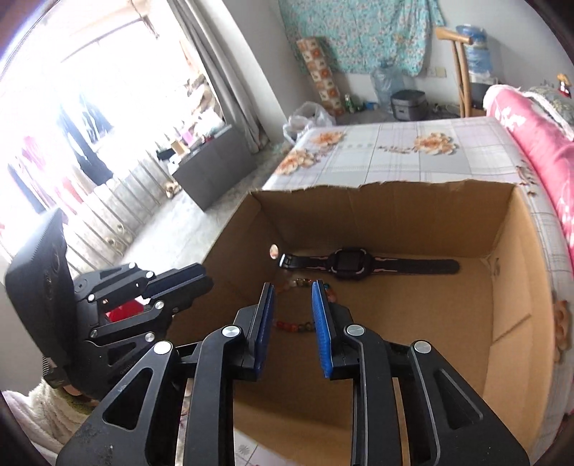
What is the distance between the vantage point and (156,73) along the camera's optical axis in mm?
1593

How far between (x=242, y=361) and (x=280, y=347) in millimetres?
189

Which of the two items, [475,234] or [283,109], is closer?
[475,234]

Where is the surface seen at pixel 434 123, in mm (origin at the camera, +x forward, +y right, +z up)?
(415, 350, 281)

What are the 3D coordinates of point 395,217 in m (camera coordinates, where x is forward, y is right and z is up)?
(0.210, 0.105, 0.019)

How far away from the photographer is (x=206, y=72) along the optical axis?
125.0cm

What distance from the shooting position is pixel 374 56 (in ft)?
4.03

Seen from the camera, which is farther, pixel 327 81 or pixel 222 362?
pixel 327 81

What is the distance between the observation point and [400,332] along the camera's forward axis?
192 mm

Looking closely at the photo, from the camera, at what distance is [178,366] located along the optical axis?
0.197 feet

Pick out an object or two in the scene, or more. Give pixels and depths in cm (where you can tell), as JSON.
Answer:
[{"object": "multicoloured bead bracelet", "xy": [292, 326]}, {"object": "floral sheet", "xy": [412, 151], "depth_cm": 37.3}, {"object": "dark cabinet", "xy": [212, 165], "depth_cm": 141.8}, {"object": "black wristwatch", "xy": [349, 265], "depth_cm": 25.5}, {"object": "open cardboard box", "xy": [513, 286]}]

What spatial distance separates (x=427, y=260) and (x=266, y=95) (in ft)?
5.53

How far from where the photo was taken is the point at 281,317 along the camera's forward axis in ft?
0.85

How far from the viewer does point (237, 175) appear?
1.58m

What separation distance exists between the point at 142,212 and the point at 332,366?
2.65m

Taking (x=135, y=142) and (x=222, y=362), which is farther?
(x=135, y=142)

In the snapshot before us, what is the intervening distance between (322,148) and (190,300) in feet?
1.51

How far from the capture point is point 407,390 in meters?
0.06
